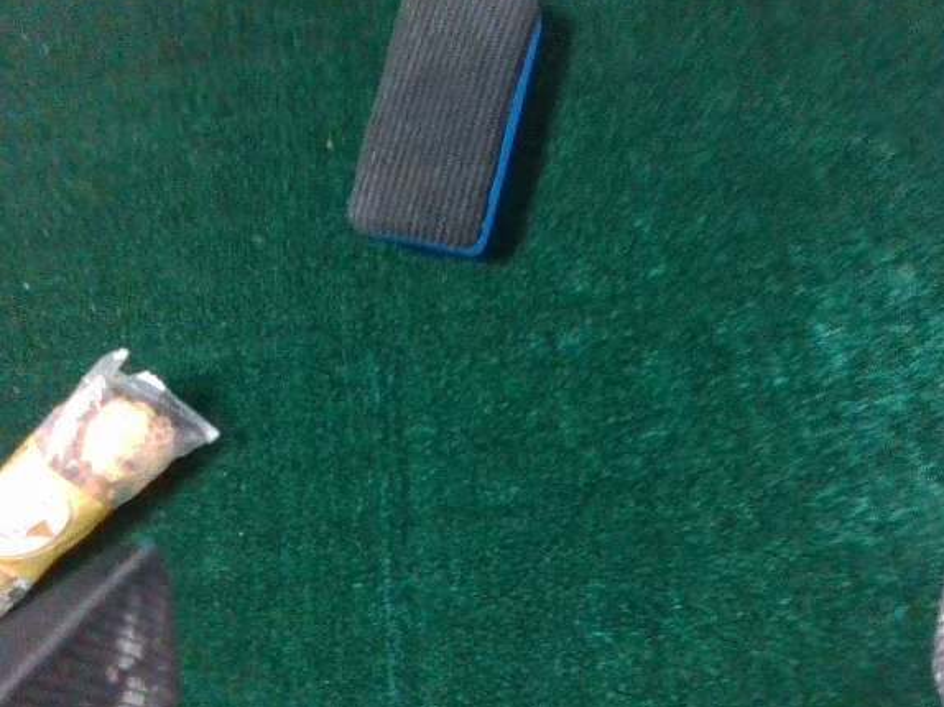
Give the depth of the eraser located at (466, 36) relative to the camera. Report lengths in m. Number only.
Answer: 0.397
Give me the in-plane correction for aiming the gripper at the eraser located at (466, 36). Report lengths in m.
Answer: 0.026 left; 0.040 up
